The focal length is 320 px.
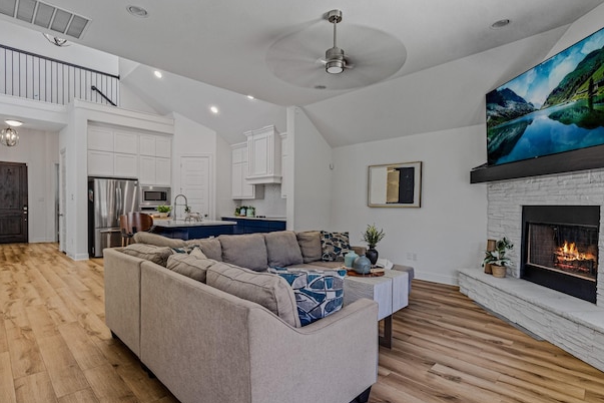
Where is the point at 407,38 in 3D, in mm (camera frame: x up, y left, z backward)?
(1599, -1033, -3135)

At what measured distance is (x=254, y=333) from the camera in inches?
48.9

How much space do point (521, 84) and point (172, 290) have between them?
3.73 metres

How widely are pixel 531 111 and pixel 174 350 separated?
3716 mm

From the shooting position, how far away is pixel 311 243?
13.4 feet

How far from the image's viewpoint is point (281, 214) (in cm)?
674

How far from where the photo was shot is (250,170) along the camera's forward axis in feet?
21.8

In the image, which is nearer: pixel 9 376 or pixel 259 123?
pixel 9 376

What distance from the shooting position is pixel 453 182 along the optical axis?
4.61 meters

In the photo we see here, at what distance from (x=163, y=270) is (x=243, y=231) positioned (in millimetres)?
5074

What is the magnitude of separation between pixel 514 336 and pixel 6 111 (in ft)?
28.5

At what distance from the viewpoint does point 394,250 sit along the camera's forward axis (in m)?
5.25

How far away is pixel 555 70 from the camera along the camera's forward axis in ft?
9.50

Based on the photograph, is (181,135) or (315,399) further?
(181,135)

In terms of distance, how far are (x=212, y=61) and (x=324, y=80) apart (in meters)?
1.52

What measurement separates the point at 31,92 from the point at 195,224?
5789 mm

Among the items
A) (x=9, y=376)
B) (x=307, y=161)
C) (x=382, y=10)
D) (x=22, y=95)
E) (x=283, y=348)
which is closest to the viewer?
(x=283, y=348)

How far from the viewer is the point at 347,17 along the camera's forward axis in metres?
2.74

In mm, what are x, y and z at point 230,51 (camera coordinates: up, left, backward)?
(1602, 763, -3403)

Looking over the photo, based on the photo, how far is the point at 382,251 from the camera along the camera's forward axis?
5388 mm

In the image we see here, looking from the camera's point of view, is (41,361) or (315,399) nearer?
(315,399)

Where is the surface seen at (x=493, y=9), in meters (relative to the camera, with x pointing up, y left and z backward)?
(1.58, -1.58, -2.64)

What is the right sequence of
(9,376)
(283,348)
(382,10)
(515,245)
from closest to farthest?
(283,348), (9,376), (382,10), (515,245)
